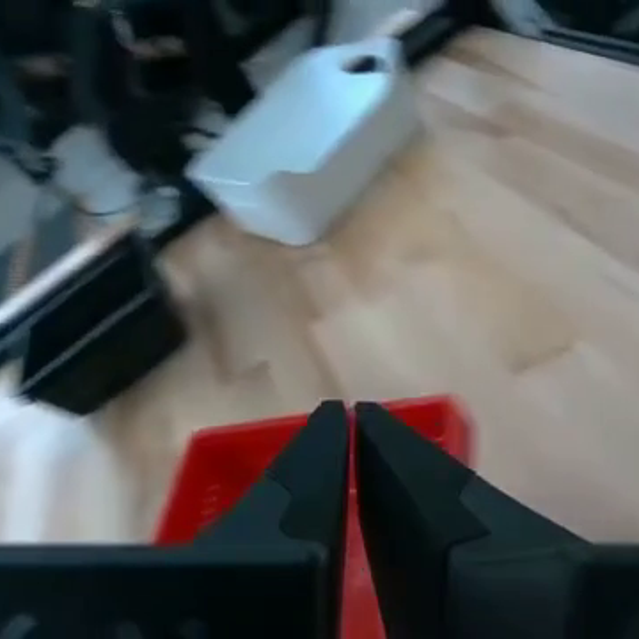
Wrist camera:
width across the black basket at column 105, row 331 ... 0.152 m
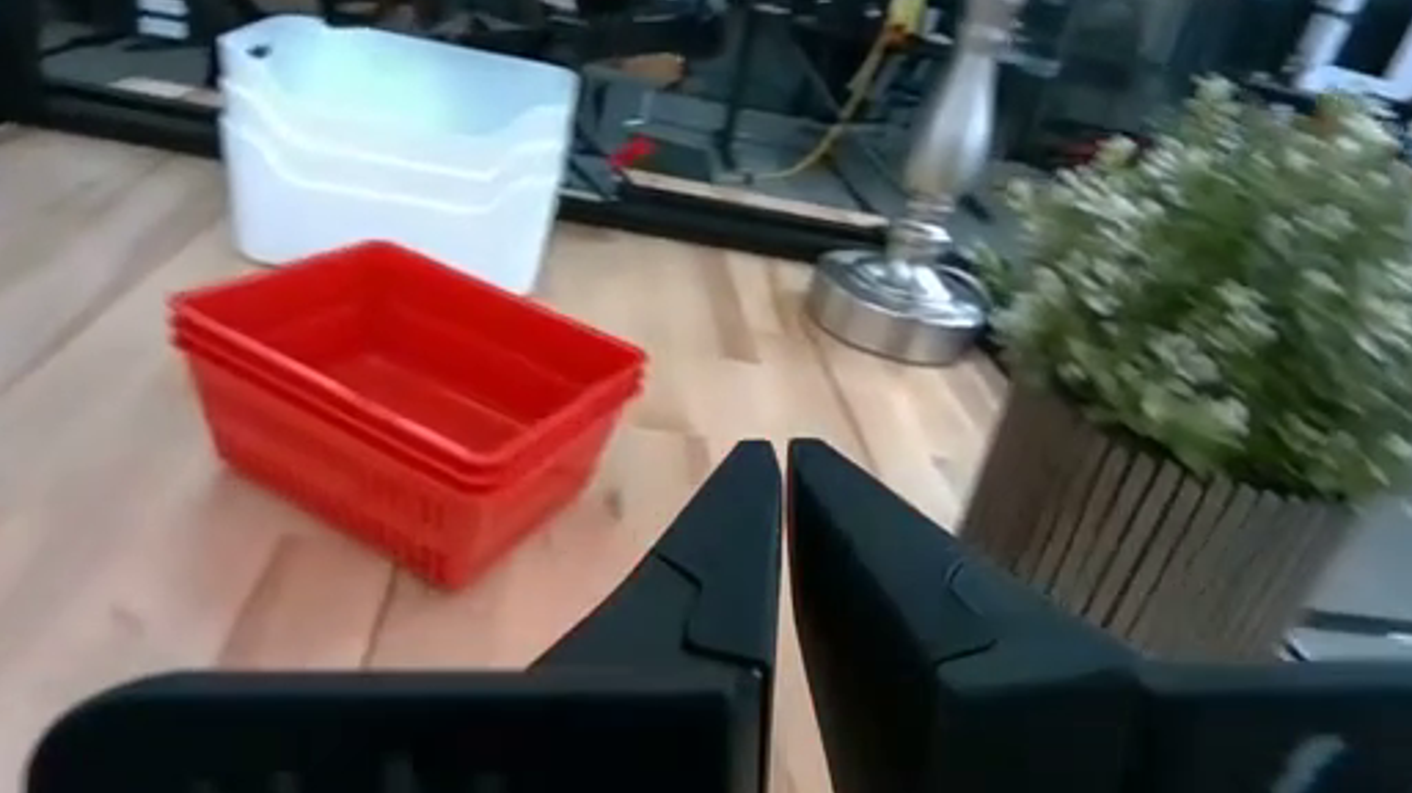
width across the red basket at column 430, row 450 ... 0.162 m
